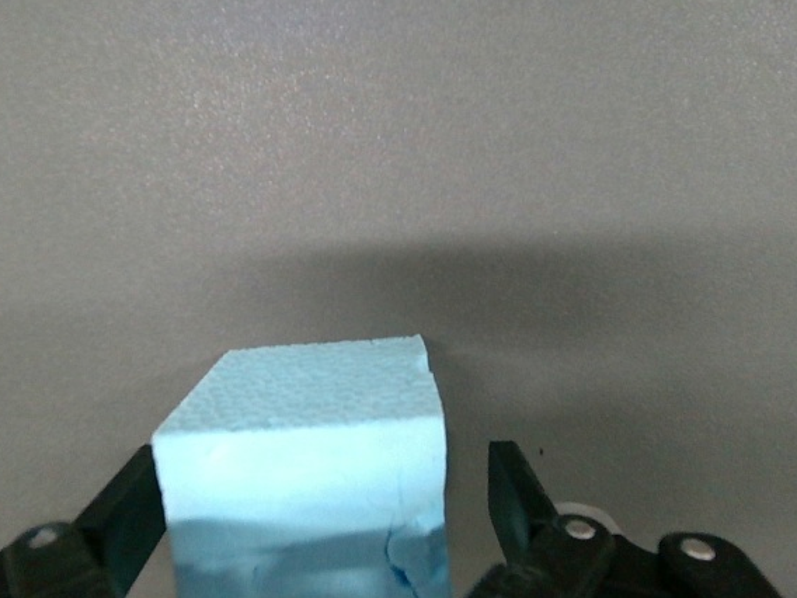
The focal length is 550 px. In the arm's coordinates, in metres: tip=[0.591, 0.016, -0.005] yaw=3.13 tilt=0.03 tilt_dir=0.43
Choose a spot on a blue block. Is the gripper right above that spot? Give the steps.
Blue block: pixel (303, 472)
Where the gripper would land: (332, 478)
Gap right in the picture ~ 0.000 m
Gap up in the picture ~ 0.029 m
Picture right, in the arm's axes = (cos(yaw), sin(yaw)) = (cos(3.13), sin(3.13)) = (-1.000, 0.012)
Picture up, in the arm's axes = (-sin(yaw), cos(yaw)) = (-0.012, -1.000)
Move = gap right * picture right + gap up * picture up = 0.000 * (-1.000, 0.012) + 0.029 * (-0.012, -1.000) = (0.000, -0.029) m
Target = tip + move = (0.591, 0.016) + (0.000, -0.029) = (0.591, -0.013) m
Distance to move = sqrt(0.000**2 + (-0.029)**2) = 0.029 m
Lined up (within 0.02 m)? 0.029 >= 0.02, so no
